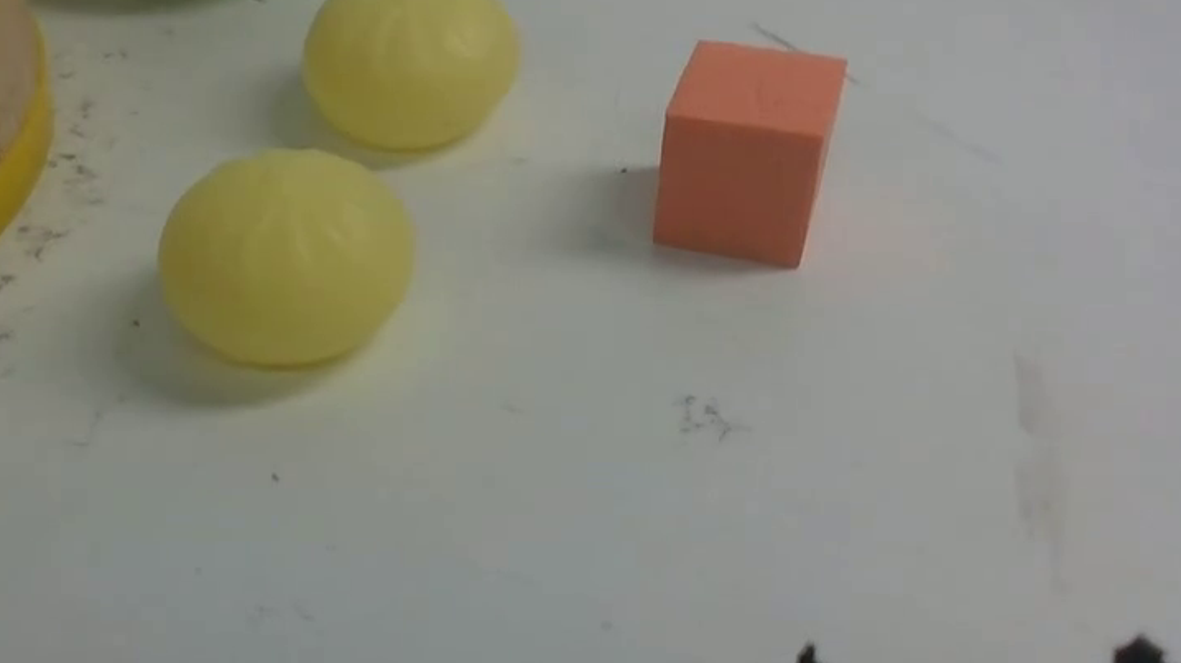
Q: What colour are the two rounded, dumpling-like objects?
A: Pale yellow
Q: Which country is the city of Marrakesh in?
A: Marrakesh is in Morocco.
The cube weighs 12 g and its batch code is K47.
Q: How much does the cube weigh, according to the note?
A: 12 g
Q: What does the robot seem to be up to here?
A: It seems to be moving over a tabletop of small objects, perhaps to pick one up.
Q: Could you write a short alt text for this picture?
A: A robot's close-up view of a block and two rounded objects on a scuffed pale surface.
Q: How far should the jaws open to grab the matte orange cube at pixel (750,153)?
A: Around 3.5 cm
